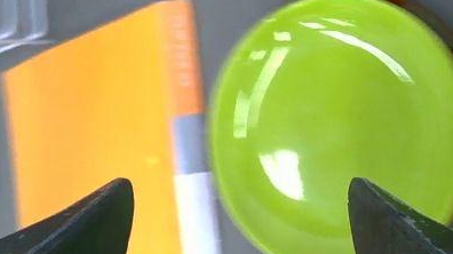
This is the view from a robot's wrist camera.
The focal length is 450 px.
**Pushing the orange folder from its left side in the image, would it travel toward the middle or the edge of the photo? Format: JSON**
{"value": "the middle"}

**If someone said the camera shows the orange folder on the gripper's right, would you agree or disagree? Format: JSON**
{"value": "disagree"}

